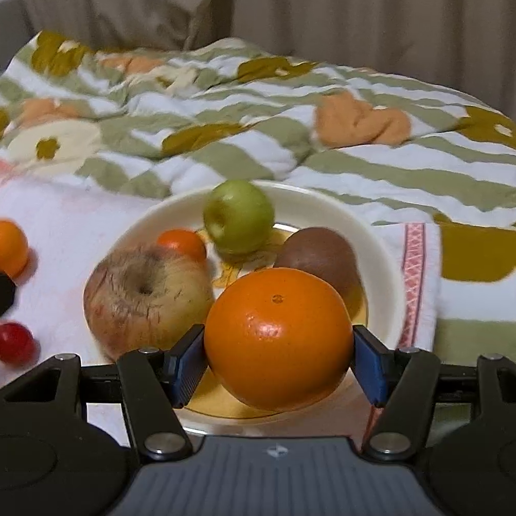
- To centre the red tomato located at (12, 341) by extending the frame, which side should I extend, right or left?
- Left.
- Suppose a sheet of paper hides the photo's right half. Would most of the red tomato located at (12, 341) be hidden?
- No.
